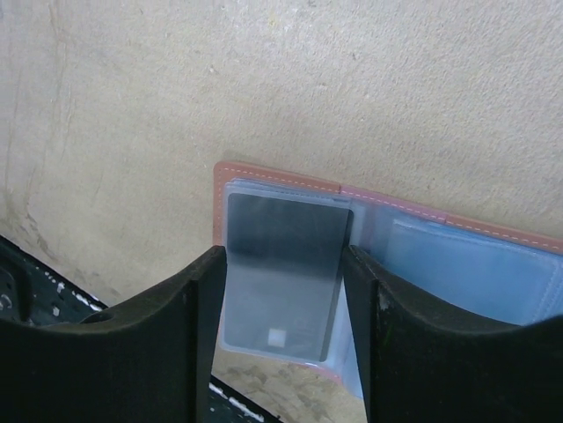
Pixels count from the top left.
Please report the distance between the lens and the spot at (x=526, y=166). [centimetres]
11.4 centimeters
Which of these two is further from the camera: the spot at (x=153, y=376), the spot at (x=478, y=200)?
the spot at (x=478, y=200)
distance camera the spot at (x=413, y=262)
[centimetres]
14.0 centimeters
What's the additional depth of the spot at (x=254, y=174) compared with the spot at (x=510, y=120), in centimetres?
4.8 centimeters
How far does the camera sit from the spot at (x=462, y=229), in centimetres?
12.9 centimeters
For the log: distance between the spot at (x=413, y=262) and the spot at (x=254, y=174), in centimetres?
7.9 centimeters
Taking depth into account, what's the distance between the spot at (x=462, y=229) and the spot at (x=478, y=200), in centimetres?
1.2 centimeters
